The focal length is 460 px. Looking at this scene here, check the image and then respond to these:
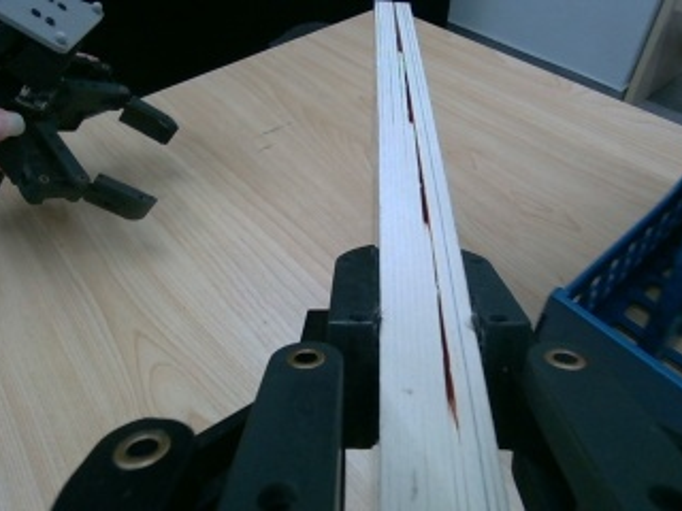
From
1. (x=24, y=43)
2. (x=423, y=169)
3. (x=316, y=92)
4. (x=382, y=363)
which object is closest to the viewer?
(x=382, y=363)

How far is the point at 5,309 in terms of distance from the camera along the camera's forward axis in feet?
1.051

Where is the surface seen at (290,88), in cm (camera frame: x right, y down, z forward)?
(-5.2, -17.7, 49.2)

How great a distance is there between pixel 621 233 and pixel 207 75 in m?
0.443

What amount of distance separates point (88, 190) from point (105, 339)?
0.094 metres

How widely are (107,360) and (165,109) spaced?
11.39 inches

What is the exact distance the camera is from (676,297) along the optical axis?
6.87 inches

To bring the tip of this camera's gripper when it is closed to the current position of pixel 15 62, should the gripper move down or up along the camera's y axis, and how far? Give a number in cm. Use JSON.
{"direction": "up", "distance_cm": 11.4}

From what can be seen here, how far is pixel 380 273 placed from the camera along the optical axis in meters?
0.090

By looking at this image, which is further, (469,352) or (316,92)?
(316,92)

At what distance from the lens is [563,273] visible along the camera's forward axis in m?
0.304

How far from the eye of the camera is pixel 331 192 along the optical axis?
0.376 meters

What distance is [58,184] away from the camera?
11.33 inches

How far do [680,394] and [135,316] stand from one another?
0.295m

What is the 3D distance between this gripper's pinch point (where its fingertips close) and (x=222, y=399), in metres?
0.188

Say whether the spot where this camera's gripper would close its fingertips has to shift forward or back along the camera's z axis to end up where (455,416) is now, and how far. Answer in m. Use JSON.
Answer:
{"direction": "back", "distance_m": 0.044}

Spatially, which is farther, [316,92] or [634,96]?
[634,96]

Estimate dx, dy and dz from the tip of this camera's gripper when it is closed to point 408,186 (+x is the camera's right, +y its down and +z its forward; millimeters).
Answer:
(1, -24, 3)

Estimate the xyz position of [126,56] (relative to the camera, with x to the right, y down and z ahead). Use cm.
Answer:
(-63.8, -59.7, 141.8)

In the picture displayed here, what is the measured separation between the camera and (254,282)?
1.049ft

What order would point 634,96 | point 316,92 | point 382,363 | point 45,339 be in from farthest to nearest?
point 634,96 → point 316,92 → point 45,339 → point 382,363

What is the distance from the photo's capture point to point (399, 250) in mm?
94

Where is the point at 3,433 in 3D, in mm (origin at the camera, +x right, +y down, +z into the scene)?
(-183, 97, 262)

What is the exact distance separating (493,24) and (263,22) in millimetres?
828

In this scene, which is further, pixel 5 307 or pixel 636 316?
pixel 5 307

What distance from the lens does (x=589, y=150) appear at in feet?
1.280

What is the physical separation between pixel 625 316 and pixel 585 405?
263 millimetres
